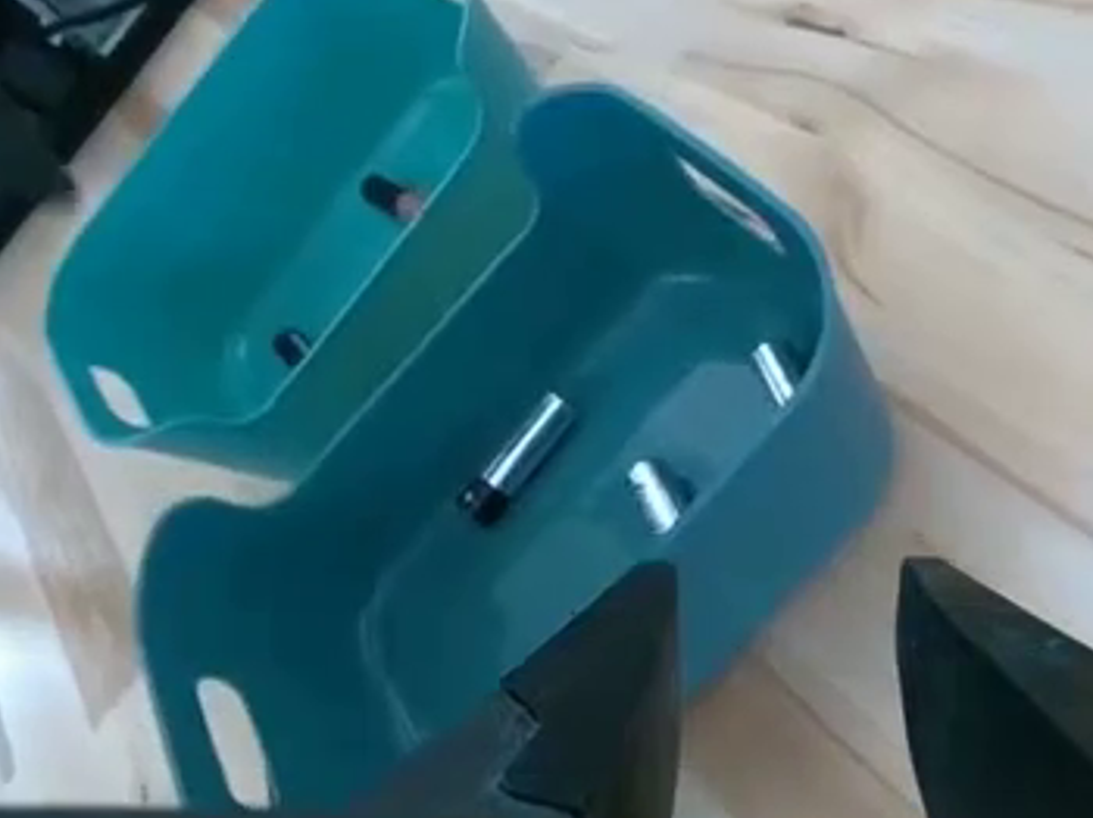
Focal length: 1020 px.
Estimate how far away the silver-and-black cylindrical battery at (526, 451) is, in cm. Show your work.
Real span ≈ 4.7 cm
Edge pixels: (473, 513), (567, 405)
Apparent span = √((567 - 473)² + (513 - 405)²) = 143 px
Distance from the camera = focal length × real span / apparent span = 1020 × 4.7 / 143 = 33.5 cm
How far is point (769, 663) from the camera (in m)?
0.271
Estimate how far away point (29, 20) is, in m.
0.643
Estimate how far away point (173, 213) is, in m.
0.423
